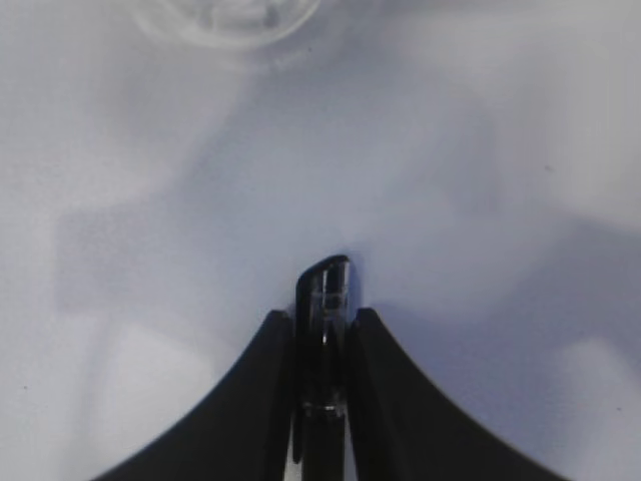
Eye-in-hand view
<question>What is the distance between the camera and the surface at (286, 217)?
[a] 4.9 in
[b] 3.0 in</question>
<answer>[a]</answer>
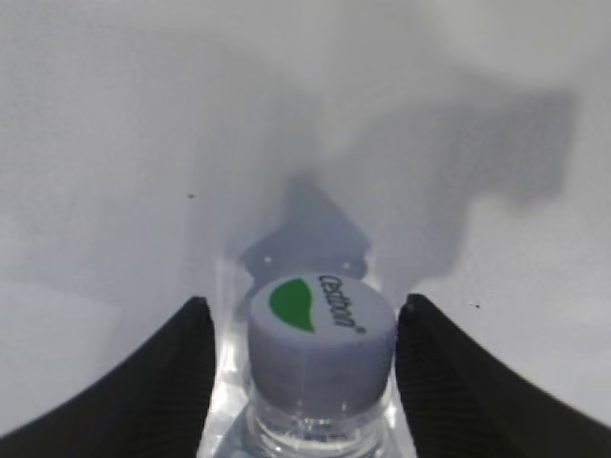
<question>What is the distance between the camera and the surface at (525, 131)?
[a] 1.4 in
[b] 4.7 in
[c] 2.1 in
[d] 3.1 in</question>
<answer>[b]</answer>
